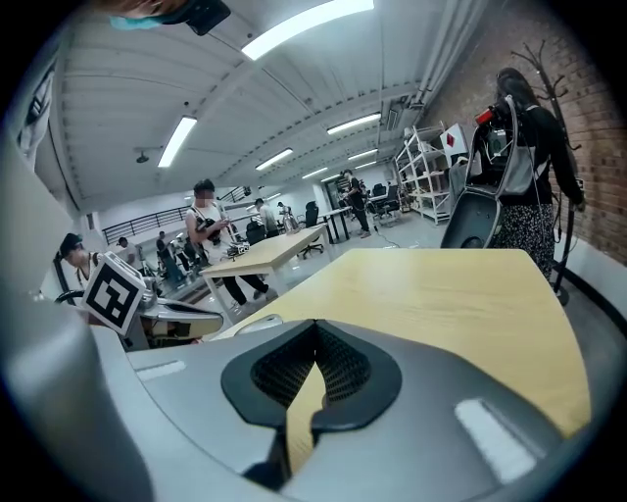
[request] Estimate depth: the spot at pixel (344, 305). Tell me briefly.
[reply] Somewhere near 30 centimeters.
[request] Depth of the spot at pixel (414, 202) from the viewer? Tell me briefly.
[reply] Looks like 401 centimeters.
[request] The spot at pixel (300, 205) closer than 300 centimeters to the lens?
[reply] no
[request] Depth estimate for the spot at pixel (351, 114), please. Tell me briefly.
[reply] Close to 268 centimeters.
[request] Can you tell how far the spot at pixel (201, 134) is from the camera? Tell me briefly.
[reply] About 181 centimeters from the camera.
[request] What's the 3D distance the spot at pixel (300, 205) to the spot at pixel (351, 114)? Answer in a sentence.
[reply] I get 312 centimeters.
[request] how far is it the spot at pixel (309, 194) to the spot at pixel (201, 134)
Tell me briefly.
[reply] ~353 centimeters
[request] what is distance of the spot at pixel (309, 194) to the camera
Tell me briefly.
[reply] Estimated at 485 centimeters.
